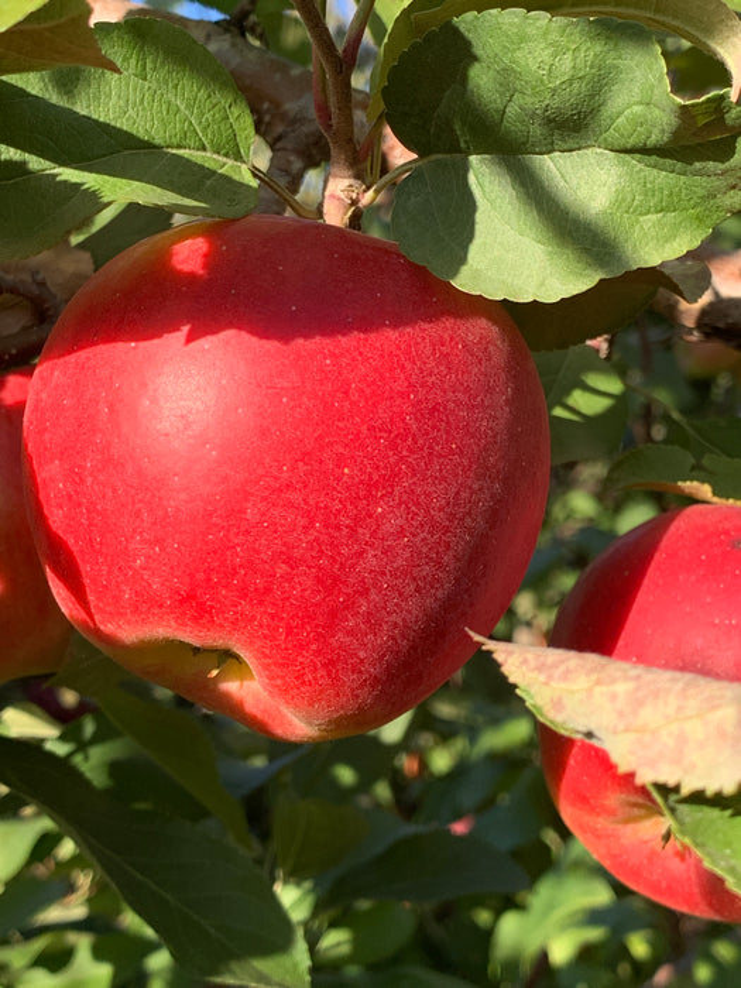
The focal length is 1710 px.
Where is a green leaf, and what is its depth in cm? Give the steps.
Pixel: (532, 86)
Edges: (386, 89), (668, 86)
Size in the image = sqrt((668 - 386)^2 + (89 - 86)^2) = 282 px
Actual size: about 4.0 cm
Distance = focal length * actual size / size in the image = 1710 * 4.0 / 282 = 24.3 cm
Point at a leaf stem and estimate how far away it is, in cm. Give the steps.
Pixel: (285, 195)
Edges: (250, 165), (316, 219)
Size in the image = sqrt((316 - 250)^2 + (219 - 165)^2) = 85 px
Actual size: about 1.4 cm
Distance = focal length * actual size / size in the image = 1710 * 1.4 / 85 = 28.2 cm
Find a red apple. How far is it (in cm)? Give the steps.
Pixel: (284, 470)
Edges: (55, 330), (504, 606)
Size in the image = sqrt((504 - 55)^2 + (606 - 330)^2) = 527 px
Actual size: about 7.6 cm
Distance = focal length * actual size / size in the image = 1710 * 7.6 / 527 = 24.7 cm
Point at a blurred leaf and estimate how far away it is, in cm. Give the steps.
Pixel: (429, 871)
Edges: (330, 882), (517, 864)
Size in the image = sqrt((517 - 330)^2 + (882 - 864)^2) = 188 px
Actual size: about 4.8 cm
Distance = focal length * actual size / size in the image = 1710 * 4.8 / 188 = 43.7 cm
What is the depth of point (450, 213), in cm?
25.6
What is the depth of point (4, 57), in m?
0.25
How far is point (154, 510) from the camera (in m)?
0.24
